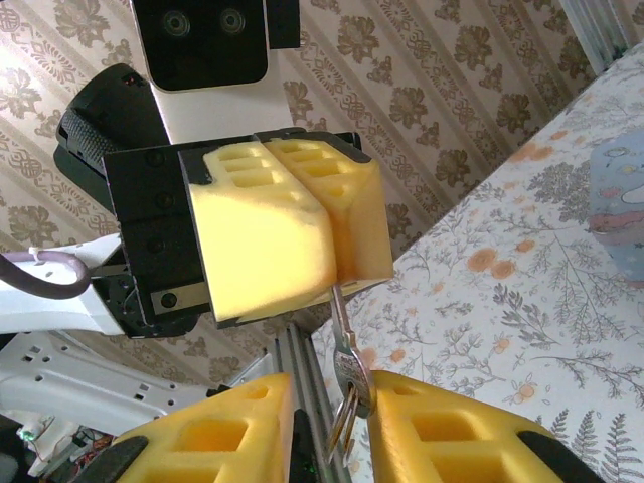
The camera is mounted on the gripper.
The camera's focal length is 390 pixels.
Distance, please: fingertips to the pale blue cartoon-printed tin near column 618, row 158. roughly 393 mm
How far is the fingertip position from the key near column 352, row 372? I'd put it at 11 mm.
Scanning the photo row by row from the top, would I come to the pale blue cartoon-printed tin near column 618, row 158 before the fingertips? Yes.
